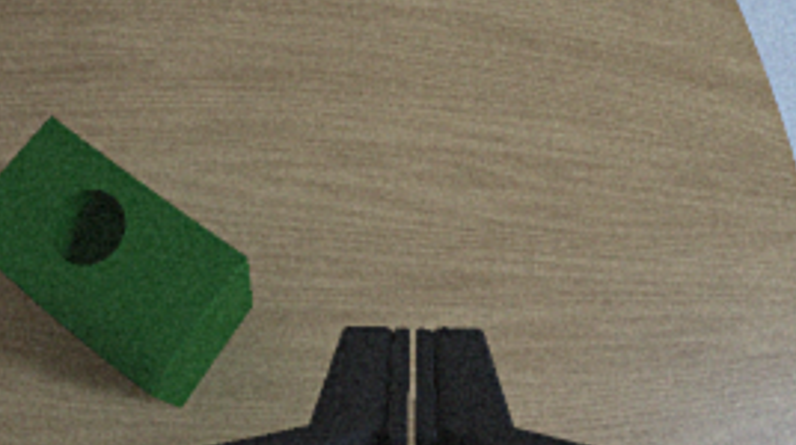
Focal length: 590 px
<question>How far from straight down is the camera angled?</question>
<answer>25 degrees.</answer>
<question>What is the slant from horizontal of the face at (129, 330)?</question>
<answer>0 degrees.</answer>
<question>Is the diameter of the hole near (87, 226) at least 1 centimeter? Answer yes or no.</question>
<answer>Yes.</answer>
